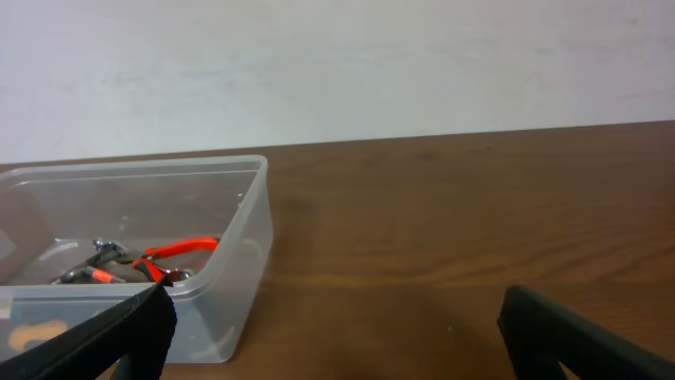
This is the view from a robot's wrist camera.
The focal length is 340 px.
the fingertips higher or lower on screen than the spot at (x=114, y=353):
higher
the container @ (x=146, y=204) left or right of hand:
left
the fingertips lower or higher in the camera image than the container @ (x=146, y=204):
lower
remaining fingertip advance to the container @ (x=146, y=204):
27.7 cm
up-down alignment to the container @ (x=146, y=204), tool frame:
down by 10.9 cm
